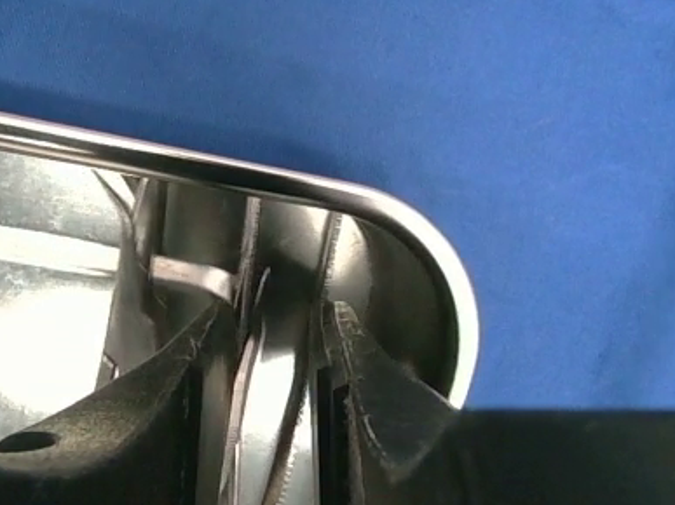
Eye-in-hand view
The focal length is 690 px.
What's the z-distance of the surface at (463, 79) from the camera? About 15.1cm from the camera.
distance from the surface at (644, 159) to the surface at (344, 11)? Close to 7.8cm.
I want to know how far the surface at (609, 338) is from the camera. 17.5cm from the camera.
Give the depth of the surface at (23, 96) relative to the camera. It's roughly 13.7cm from the lens.
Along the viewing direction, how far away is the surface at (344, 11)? Maybe 14.3cm.
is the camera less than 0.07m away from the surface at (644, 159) No.
